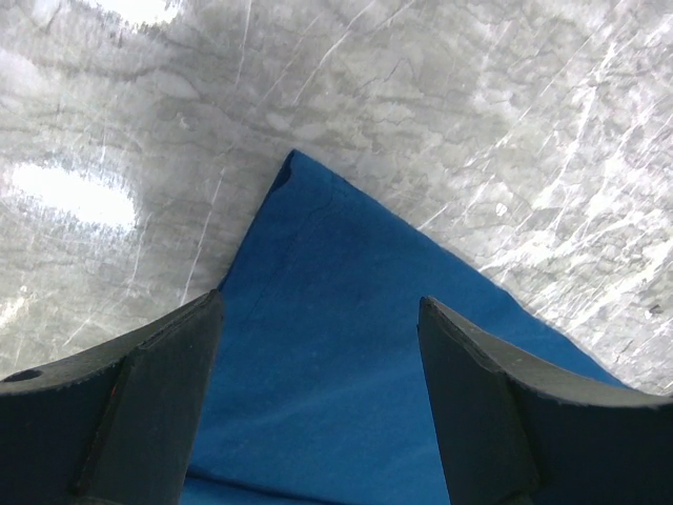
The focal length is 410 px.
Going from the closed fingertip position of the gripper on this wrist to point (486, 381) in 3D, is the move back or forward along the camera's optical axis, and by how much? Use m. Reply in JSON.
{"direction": "back", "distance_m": 0.066}

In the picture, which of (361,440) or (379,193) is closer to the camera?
(379,193)

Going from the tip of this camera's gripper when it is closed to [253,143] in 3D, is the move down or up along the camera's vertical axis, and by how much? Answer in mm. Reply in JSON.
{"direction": "up", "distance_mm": 63}

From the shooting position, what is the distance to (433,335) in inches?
5.01

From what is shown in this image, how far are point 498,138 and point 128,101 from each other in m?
0.163

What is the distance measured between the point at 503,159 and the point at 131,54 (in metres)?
0.169

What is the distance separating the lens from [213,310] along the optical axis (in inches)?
5.57

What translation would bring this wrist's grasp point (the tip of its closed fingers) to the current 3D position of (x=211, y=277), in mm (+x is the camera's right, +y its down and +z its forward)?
(-50, -8, 36)

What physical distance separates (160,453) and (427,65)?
0.170 meters

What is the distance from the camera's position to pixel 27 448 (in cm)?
5.8

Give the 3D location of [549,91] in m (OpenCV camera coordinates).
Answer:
(0.104, -0.079, 0.197)

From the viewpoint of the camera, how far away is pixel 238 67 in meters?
0.154

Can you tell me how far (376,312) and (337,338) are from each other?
0.083ft

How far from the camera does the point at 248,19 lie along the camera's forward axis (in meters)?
0.148

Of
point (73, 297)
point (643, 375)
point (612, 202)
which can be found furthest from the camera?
point (643, 375)

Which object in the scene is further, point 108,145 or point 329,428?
point 329,428

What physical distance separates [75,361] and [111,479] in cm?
2.5

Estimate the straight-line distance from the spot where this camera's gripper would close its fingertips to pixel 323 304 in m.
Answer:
0.060

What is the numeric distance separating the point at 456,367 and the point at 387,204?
107 millimetres

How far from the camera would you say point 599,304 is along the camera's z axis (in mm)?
277

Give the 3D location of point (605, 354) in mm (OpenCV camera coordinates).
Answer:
(201, 74, 303)

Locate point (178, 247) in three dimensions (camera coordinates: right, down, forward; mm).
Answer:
(-67, -3, 175)

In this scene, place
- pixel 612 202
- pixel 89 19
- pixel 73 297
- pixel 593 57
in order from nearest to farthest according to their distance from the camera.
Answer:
pixel 89 19 < pixel 73 297 < pixel 593 57 < pixel 612 202

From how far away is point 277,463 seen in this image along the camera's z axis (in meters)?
0.246

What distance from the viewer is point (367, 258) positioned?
0.205m

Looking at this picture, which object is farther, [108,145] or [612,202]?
[612,202]

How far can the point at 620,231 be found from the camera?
0.254m
